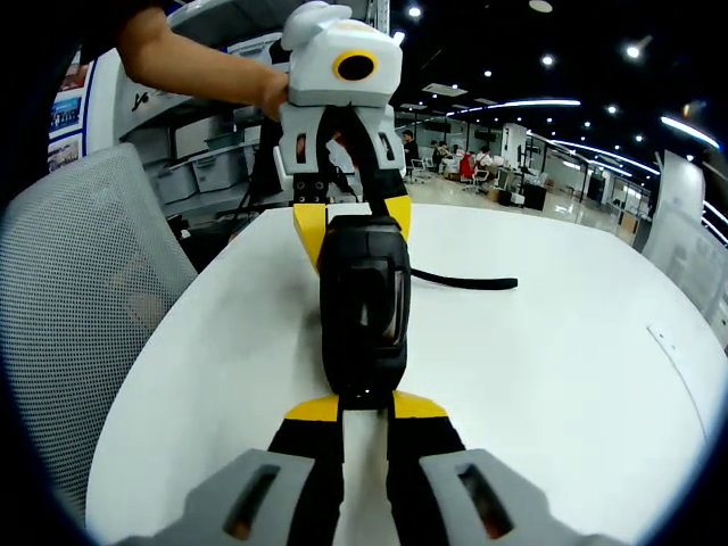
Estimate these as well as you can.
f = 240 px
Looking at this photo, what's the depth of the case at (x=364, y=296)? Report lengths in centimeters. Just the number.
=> 10.4
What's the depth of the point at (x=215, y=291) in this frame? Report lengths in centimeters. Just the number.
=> 21.3
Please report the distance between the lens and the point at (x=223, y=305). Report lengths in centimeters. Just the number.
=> 19.5
